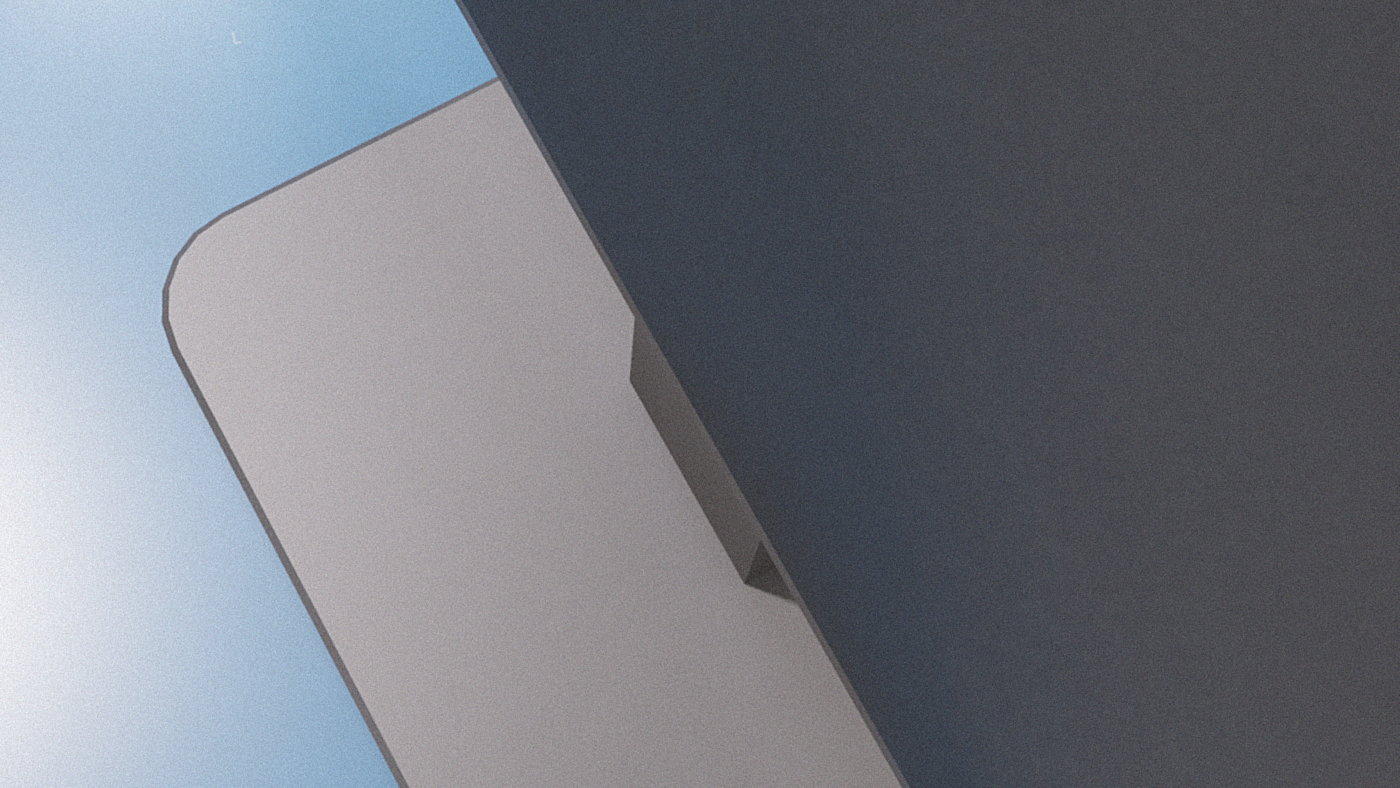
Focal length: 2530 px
How far back from the lens is the surface at 337,194? I need it in mm.
601 mm.
Given the surface at 649,627 and the surface at 1101,279, return the one farther from the camera.
The surface at 649,627.
Compute the norm of the vector from the surface at 1069,682 to the surface at 649,627. I need it in mm.
275 mm.
In this picture, how far from the camera is the surface at 366,777? I need it in mm.
577 mm.
Along the viewing direction, how far away is the surface at 301,257? I need it in mm.
597 mm.
